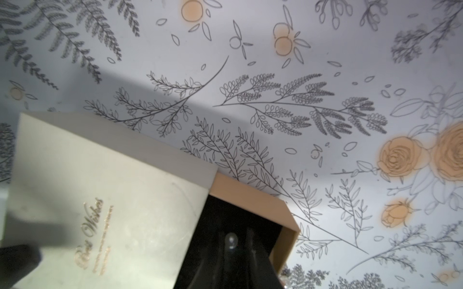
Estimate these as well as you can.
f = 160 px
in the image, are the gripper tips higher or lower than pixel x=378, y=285 Higher.
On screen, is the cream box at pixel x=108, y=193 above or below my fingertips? Above.
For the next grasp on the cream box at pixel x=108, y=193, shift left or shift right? Left.
